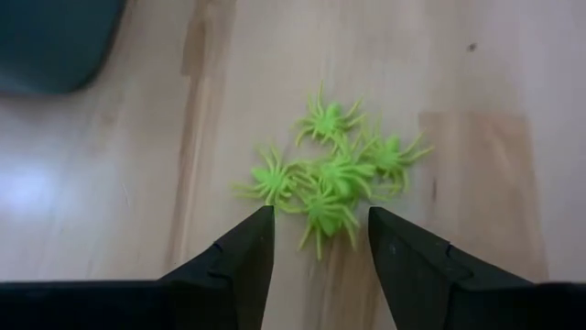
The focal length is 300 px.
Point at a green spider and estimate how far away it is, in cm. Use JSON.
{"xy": [273, 189], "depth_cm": 12.2}
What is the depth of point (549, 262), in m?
0.11
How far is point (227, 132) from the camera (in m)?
0.13
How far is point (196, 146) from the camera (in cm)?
13.1
